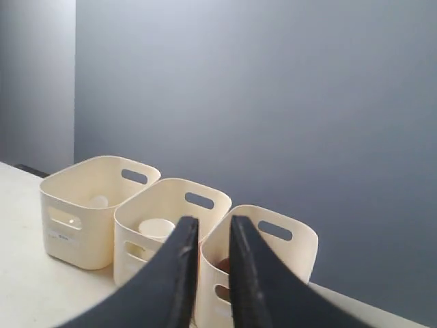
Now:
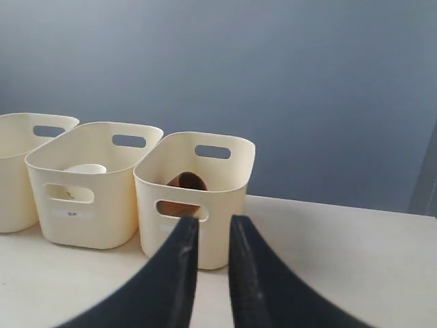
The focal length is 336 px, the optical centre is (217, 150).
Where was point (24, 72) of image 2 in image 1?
[122, 111]
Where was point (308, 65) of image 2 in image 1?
[388, 153]
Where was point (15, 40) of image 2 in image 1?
[121, 83]
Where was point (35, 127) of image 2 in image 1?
[123, 170]
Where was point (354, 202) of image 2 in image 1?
[415, 300]
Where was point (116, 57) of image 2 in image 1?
[201, 112]
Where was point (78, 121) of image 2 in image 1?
[159, 174]
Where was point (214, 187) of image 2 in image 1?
hidden
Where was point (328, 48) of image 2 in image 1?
[412, 140]
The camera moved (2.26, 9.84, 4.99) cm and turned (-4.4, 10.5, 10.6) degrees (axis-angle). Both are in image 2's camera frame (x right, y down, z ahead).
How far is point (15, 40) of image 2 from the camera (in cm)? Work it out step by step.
Same point in image 1: (121, 83)
Lens distortion: small
Without the rotation = (121, 83) rotated by (4.4, -10.5, -10.6) degrees = (33, 76)
Shift in y = 76 - 40 = 36 px
Pixels from centre = 76 - 150 = -74 px
Depth = (focal length * move down - pixels from centre * move ahead) / shift = (336 * 9.84 - (-74) * 4.99) / 36 = (3306.24 - (-369.26)) / 36 = 3675.5 / 36 = 102.1 cm
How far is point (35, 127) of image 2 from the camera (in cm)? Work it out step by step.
Same point in image 1: (123, 170)
Lens distortion: small
Without the rotation = (123, 170) rotated by (4.4, -10.5, -10.6) degrees = (56, 169)
Shift in y = 169 - 127 = 42 px
Pixels from centre = 169 - 150 = 19 px
Depth = (focal length * move down - pixels from centre * move ahead) / shift = (336 * 9.84 - 19 * 4.99) / 42 = (3306.24 - 94.81) / 42 = 3211.43 / 42 = 76.5 cm
